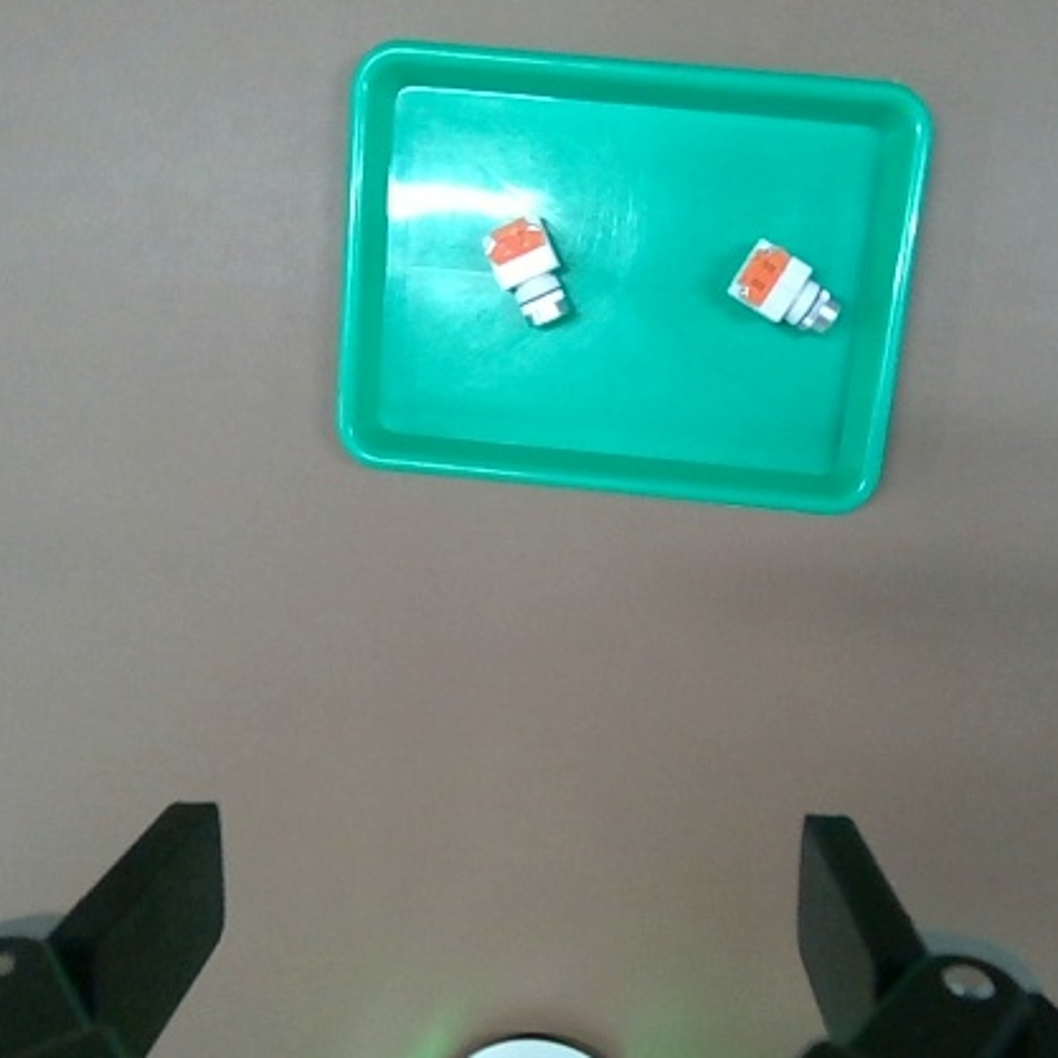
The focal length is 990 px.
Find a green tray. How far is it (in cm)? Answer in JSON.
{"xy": [653, 166], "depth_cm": 59.5}
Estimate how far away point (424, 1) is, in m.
0.581
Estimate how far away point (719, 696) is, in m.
0.663
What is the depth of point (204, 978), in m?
0.731
